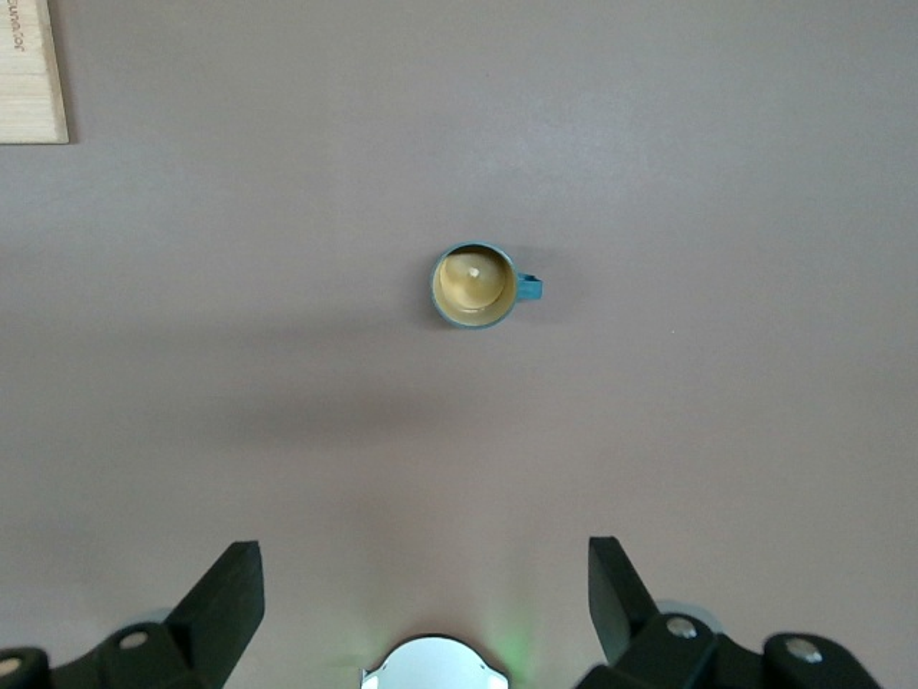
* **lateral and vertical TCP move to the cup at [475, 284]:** 29mm to the right, 75mm up.
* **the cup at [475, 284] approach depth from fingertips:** 440mm.
